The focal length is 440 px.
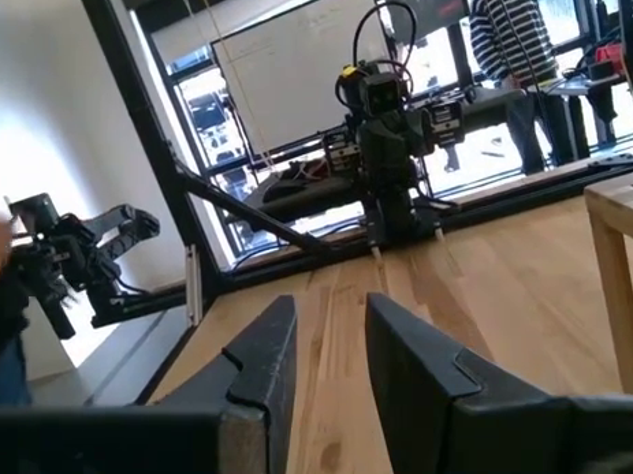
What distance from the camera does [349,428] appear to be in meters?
0.393

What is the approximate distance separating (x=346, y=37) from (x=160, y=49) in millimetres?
1538

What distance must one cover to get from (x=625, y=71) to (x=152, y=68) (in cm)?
320.7

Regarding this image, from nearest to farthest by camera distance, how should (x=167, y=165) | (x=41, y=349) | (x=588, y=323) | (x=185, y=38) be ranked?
(x=588, y=323) → (x=167, y=165) → (x=41, y=349) → (x=185, y=38)

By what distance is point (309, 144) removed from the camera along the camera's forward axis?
11.187 feet

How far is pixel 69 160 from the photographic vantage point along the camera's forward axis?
3.169 m

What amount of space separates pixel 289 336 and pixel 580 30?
148.22 inches

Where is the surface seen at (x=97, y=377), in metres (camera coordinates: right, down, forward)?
(-1.360, 0.875, 2.656)

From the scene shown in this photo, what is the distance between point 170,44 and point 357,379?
3.728m

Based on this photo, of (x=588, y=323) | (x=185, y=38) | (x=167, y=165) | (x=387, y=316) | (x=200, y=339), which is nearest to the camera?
(x=387, y=316)

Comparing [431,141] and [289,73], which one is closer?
[431,141]

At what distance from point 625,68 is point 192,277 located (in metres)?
2.312

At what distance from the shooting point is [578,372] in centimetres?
37.1

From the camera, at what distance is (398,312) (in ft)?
0.299

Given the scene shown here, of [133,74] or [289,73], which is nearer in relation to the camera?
[133,74]

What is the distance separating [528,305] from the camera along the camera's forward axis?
19.11 inches

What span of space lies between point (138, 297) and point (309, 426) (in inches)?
24.22

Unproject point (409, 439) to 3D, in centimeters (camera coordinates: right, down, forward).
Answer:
(1.6, 3.5, 7.7)

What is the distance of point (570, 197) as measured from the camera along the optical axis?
28.63 inches

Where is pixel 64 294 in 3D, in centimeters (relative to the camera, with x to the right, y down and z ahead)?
(-44.9, 10.3, 75.9)

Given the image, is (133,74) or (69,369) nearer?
(133,74)

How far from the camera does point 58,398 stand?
2.584m

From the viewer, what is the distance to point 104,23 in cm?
70.6
